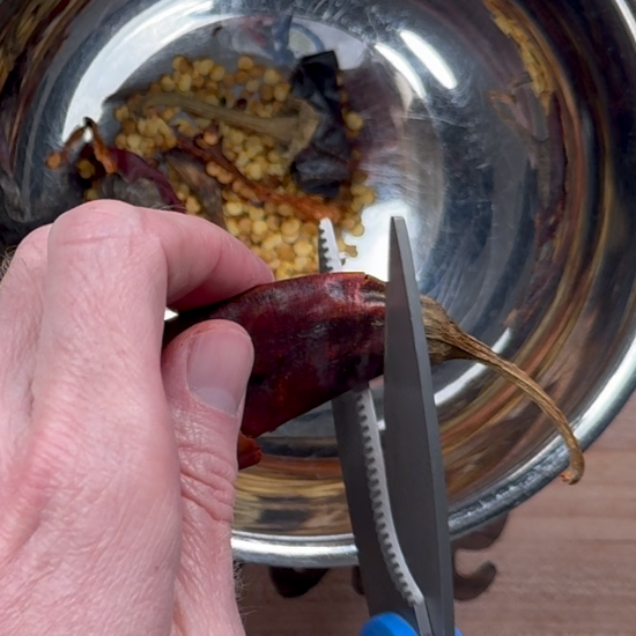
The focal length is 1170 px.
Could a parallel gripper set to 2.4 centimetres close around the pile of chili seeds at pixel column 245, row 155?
Nope.
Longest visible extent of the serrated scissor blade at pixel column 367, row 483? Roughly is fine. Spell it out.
Nine centimetres.
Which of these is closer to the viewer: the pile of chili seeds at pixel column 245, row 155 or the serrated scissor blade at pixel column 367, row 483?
The serrated scissor blade.
